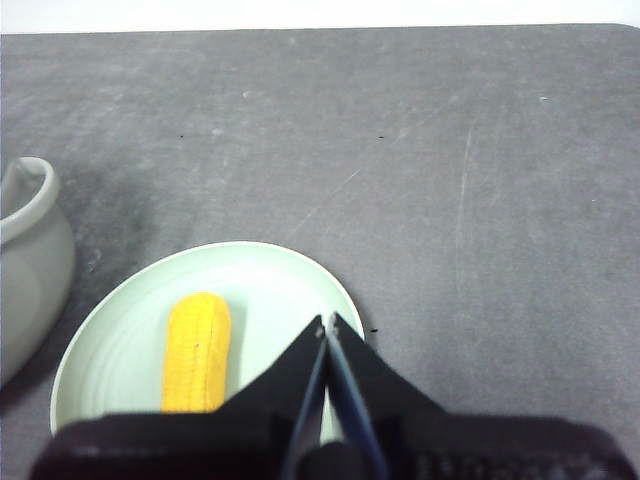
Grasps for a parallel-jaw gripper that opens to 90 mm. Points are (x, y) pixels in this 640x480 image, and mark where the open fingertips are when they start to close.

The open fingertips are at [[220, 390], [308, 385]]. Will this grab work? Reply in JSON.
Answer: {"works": false, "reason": "finger_hits_object"}

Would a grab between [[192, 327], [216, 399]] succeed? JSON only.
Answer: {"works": false, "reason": "too_narrow"}

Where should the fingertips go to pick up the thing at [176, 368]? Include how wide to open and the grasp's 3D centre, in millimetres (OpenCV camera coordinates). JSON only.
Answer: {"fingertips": [[160, 369], [244, 362]], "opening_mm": 57, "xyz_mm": [-85, 87, 308]}

